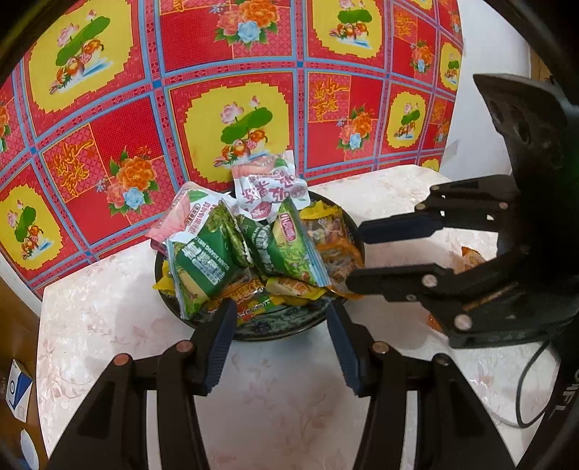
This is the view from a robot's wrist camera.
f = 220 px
(1) Verify: the spot at pixel column 291, row 175 has smaller depth from the camera than the spot at pixel column 337, row 137. (Y/N)
Solution: Y.
(2) please estimate depth for the spot at pixel column 333, row 229
Solution: 0.168 m.
(3) How far does the spot at pixel column 324, row 302 lie from the point of view of this shot?
Solution: 0.140 m.
(4) The spot at pixel column 384, row 326 — depth?
Solution: 0.139 m.
